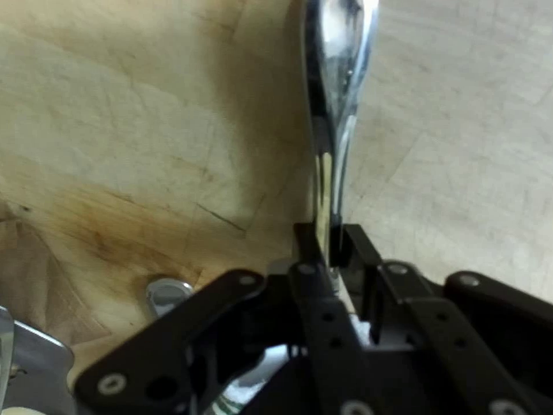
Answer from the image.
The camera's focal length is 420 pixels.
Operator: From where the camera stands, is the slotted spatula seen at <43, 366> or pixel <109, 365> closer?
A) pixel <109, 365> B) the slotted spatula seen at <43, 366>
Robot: A) pixel <109, 365>
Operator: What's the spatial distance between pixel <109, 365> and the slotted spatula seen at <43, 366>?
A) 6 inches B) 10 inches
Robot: A) 6 inches
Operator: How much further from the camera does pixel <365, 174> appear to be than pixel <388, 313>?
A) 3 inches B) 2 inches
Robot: B) 2 inches
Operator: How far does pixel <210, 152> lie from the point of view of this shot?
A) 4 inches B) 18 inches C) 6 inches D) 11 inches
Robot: C) 6 inches
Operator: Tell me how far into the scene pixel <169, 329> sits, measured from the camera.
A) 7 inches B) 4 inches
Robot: B) 4 inches
